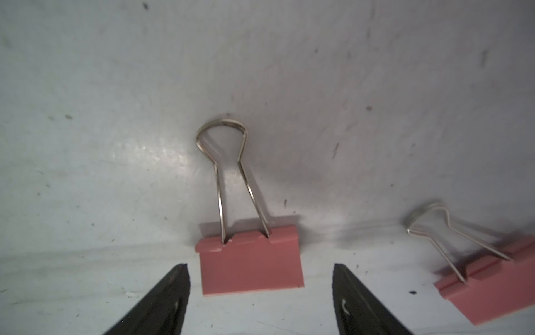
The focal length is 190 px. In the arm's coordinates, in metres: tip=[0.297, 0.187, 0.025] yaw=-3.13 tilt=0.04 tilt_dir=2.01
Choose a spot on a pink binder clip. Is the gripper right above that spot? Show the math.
Pink binder clip: pixel (251, 261)
Where the gripper would land: (262, 274)
Offset right in the image: about -0.006 m
Offset up in the image: about 0.007 m
Image right, in the arm's axes = (cos(yaw), sin(yaw)) = (cos(-3.13), sin(-3.13)) = (-1.000, -0.012)
Image up, in the arm's axes = (-sin(yaw), cos(yaw)) = (0.012, -1.000)
Move = offset right * image right + offset up * image up = -0.006 * (-1.000, -0.012) + 0.007 * (0.012, -1.000) = (0.006, -0.007) m
Goal = tip + move = (0.297, 0.187) + (0.006, -0.007) = (0.303, 0.180) m
Length of the move = sqrt(0.006^2 + (-0.007)^2) = 0.009 m
Lined up (within 0.02 m)? 0.009 < 0.02, so yes
